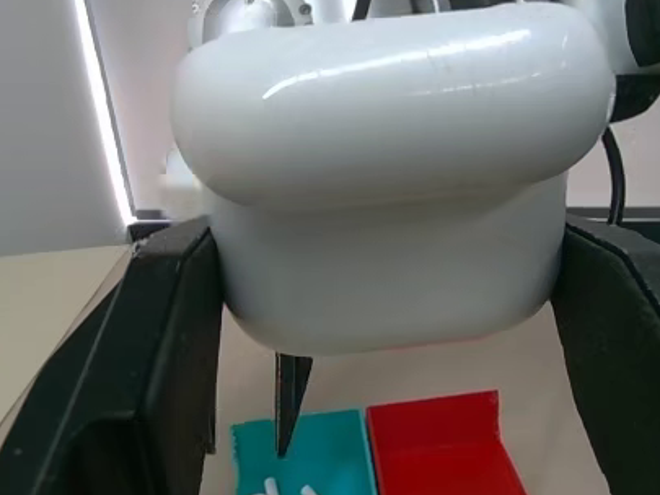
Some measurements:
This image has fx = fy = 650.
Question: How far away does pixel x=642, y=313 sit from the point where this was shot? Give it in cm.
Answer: about 7.1 cm

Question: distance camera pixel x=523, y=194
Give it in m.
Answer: about 0.085 m

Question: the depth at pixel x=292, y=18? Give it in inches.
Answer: about 10.1 in

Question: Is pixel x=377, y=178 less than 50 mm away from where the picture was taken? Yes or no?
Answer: no

